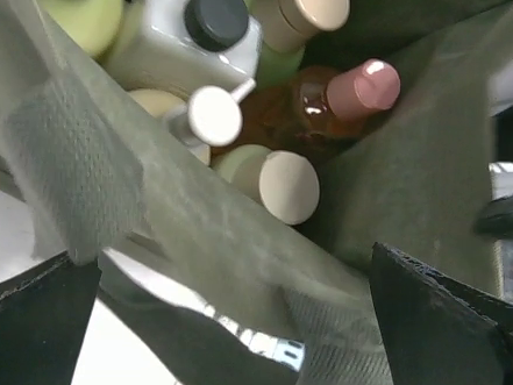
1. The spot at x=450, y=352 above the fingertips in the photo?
No.
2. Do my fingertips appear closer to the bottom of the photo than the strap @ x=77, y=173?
Yes.
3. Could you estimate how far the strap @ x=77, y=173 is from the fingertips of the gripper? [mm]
61 millimeters.
